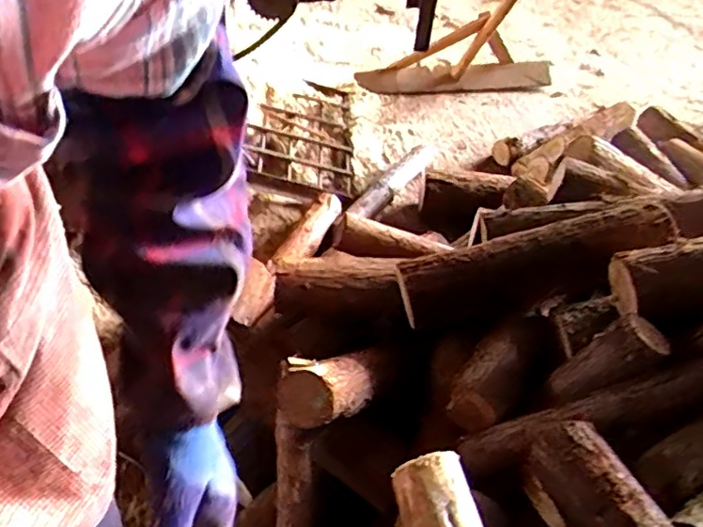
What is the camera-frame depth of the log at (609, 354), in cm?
92.9
